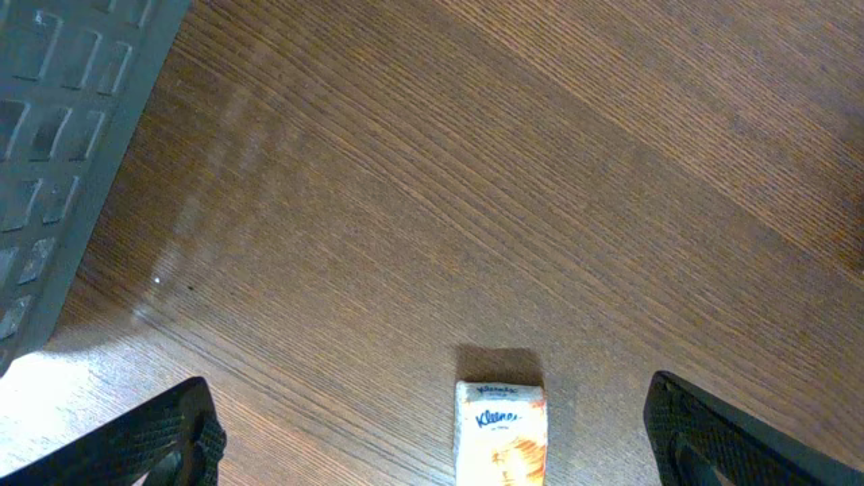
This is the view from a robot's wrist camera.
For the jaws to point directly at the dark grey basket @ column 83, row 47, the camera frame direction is up.
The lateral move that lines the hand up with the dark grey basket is 0.156 metres left.
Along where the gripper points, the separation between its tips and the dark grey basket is 0.141 metres.
